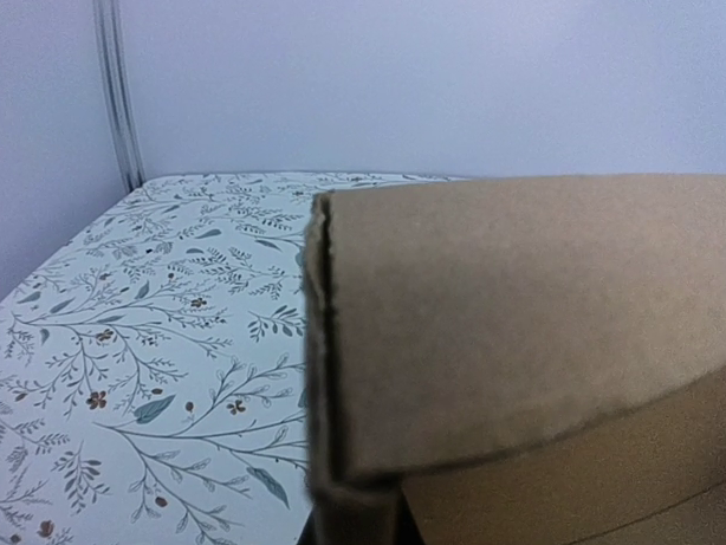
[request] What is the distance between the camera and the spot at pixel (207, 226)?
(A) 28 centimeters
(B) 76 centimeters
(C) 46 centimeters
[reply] C
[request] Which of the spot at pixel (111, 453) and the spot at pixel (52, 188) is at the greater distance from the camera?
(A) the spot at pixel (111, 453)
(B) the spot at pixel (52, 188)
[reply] B
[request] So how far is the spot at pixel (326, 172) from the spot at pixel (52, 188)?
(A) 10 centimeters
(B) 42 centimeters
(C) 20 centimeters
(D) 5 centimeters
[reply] B
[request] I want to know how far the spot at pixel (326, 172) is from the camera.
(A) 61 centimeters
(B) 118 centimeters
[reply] A
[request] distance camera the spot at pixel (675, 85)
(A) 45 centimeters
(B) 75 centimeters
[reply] A
